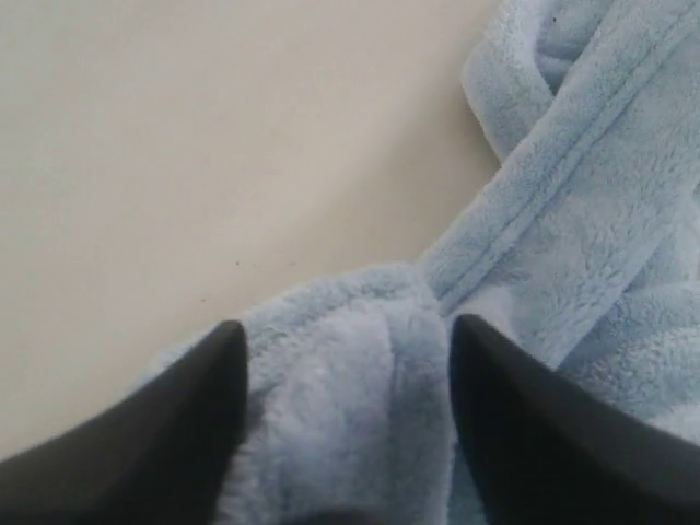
1. Which is the more faraway one, point column 196, row 226 or point column 231, row 487? Reply in plain English.
Point column 196, row 226, by depth.
2. Which is the more faraway one, point column 30, row 244 or point column 473, row 383? Reply in plain English.
Point column 30, row 244, by depth.
3. Which is the more faraway one, point column 533, row 369 or point column 54, row 341? Reply in plain English.
Point column 54, row 341, by depth.
4. Has point column 143, row 422 got more than 34 mm of space between it and the camera? (yes/no)
yes
